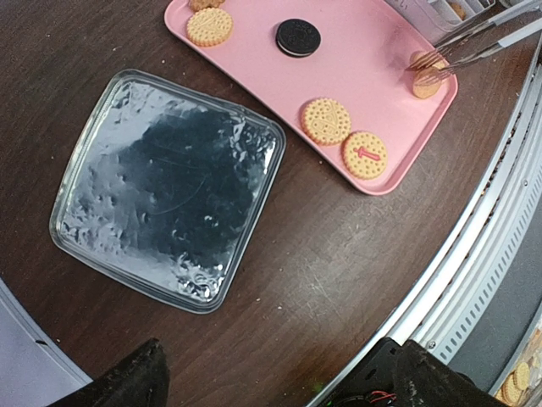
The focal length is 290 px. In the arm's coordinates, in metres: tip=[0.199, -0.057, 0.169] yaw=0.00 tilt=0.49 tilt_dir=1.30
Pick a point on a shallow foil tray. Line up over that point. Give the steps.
Shallow foil tray: pixel (169, 186)
Going straight down, the gripper lands at: (257, 278)
Offset right in the picture ≈ -0.079 m
Offset up in the picture ≈ 0.081 m
Picture right, in the arm's axes = (cos(yaw), sin(yaw)) = (cos(0.00), sin(0.00)) = (1.000, 0.000)
Picture up, in the arm's axes = (-sin(yaw), cos(yaw)) = (0.000, 1.000)
Move = offset right * picture right + offset up * picture up = -0.079 * (1.000, 0.000) + 0.081 * (0.000, 1.000) = (-0.079, 0.081) m
Target = tip + move = (0.199, -0.057) + (-0.079, 0.081) = (0.120, 0.024) m
Length of the move = sqrt((-0.079)^2 + 0.081^2) = 0.113 m
Lined up to begin with (within 0.02 m)? 0.113 >= 0.02, so no
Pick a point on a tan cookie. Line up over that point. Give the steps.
Tan cookie: pixel (421, 83)
Going straight down, the gripper lands at: (257, 278)
Offset right in the picture ≈ 0.189 m
Offset up in the picture ≈ 0.213 m
Picture right, in the arm's axes = (cos(yaw), sin(yaw)) = (cos(0.00), sin(0.00)) = (1.000, 0.000)
Picture up, in the arm's axes = (-sin(yaw), cos(yaw)) = (0.000, 1.000)
Move = offset right * picture right + offset up * picture up = 0.189 * (1.000, 0.000) + 0.213 * (0.000, 1.000) = (0.189, 0.213) m
Target = tip + move = (0.199, -0.057) + (0.189, 0.213) = (0.388, 0.156) m
Length of the move = sqrt(0.189^2 + 0.213^2) = 0.285 m
Lined up to begin with (within 0.02 m)? 0.285 >= 0.02, so no
